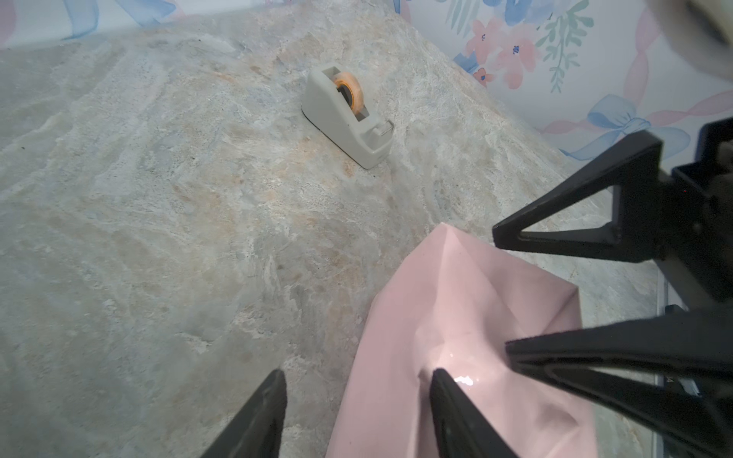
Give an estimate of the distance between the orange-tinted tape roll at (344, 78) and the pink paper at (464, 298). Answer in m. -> 0.263 m
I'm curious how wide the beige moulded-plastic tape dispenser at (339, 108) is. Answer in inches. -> 2.5 in
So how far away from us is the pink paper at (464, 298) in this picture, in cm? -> 11.7 cm
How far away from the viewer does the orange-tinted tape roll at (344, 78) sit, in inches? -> 11.3 in
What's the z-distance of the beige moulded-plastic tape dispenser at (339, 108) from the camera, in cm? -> 29.0 cm
